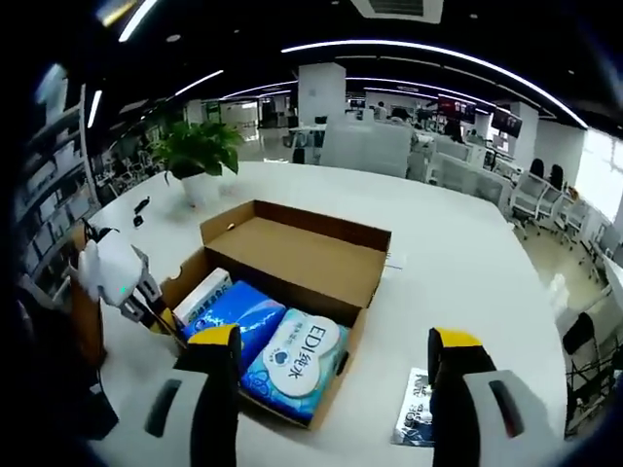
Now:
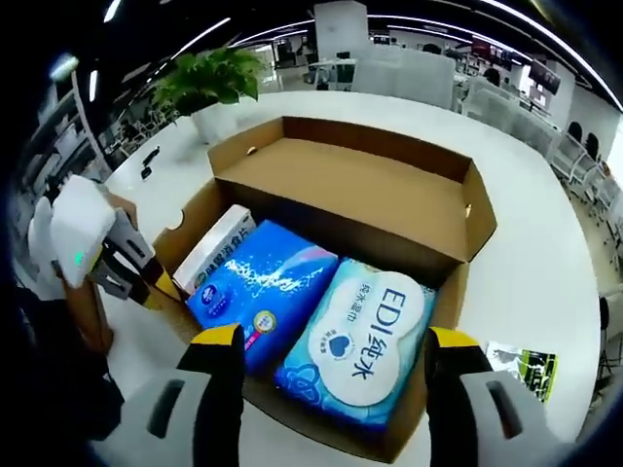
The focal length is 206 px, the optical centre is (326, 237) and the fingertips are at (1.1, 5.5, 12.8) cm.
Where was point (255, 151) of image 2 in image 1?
[233, 227]
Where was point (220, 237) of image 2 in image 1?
[208, 289]
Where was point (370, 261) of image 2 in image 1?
[305, 309]
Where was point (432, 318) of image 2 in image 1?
[346, 345]
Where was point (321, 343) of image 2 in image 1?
[270, 356]
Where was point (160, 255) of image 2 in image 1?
[164, 295]
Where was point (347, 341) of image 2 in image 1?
[285, 355]
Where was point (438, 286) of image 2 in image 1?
[352, 325]
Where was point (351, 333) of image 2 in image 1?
[288, 351]
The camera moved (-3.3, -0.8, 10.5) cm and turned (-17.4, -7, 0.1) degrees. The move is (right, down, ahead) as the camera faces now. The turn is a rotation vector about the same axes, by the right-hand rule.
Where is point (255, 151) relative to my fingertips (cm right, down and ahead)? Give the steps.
Match in image 1: (233, 227)
Lens distortion: too large to triangulate
Estimated depth: about 27.8 cm
Right of the camera: about -10.7 cm
Down from the camera: about -13.0 cm
From the fingertips = (right, down, depth) - fingertips = (-10.7, -13.0, 27.8) - (1.1, 5.5, 12.8) = (-11.8, -18.5, 15.0) cm
Would closing now pinch that exact spot? no
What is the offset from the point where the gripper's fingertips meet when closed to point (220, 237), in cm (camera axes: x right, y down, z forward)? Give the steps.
Match in image 1: (208, 289)
Lens distortion: too large to triangulate
Estimated depth: about 20.0 cm
Right of the camera: about -11.3 cm
Down from the camera: about 0.0 cm
From the fingertips = (right, down, depth) - fingertips = (-11.3, 0.0, 20.0) - (1.1, 5.5, 12.8) = (-12.4, -5.5, 7.2) cm
Would closing now pinch that exact spot? no
